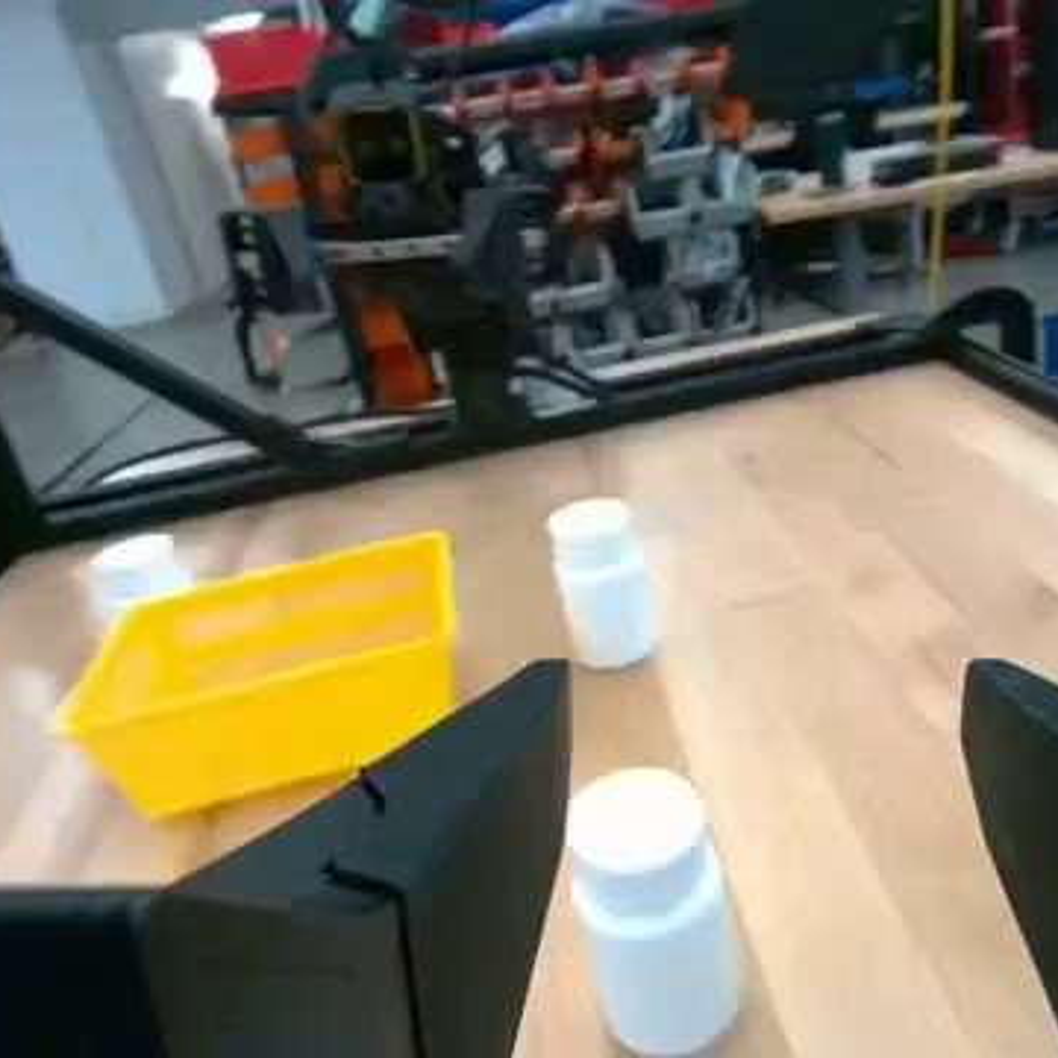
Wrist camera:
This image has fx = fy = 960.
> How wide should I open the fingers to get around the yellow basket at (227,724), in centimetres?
15 cm
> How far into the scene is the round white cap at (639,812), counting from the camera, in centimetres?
25 cm
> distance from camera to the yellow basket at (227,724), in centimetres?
37 cm
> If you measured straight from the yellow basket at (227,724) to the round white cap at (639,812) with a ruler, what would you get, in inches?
8 in
